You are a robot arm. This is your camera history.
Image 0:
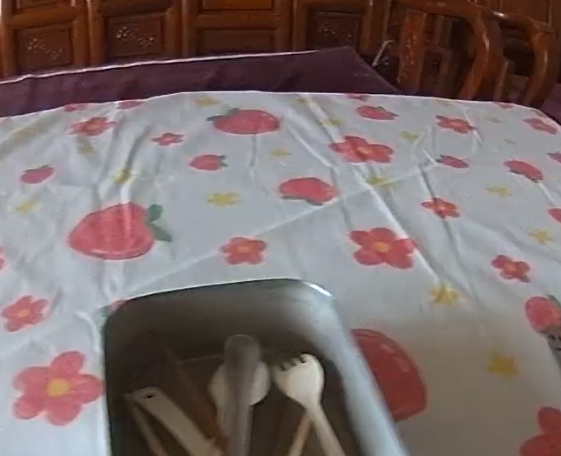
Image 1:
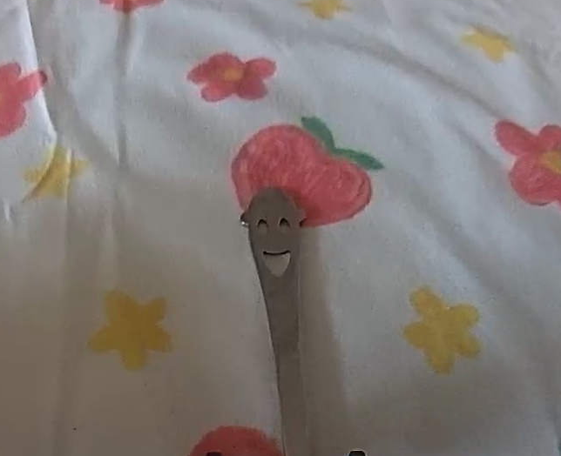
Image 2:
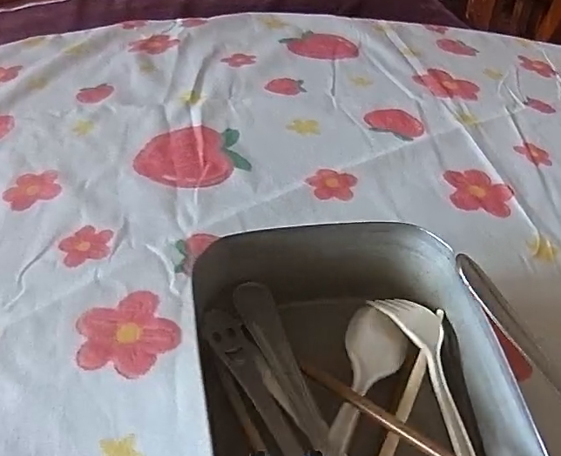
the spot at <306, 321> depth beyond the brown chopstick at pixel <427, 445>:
0.07 m
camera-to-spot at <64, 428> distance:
0.22 m
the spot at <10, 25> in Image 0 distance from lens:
1.11 m
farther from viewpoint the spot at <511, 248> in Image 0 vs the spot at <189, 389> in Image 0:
the spot at <511, 248> in Image 0
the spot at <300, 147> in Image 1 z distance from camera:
0.20 m
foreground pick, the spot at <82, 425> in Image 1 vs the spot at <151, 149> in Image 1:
the spot at <82, 425> in Image 1
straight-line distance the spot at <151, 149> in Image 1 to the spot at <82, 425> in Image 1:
0.10 m
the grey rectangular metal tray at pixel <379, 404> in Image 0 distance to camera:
0.23 m
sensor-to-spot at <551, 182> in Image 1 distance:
0.20 m
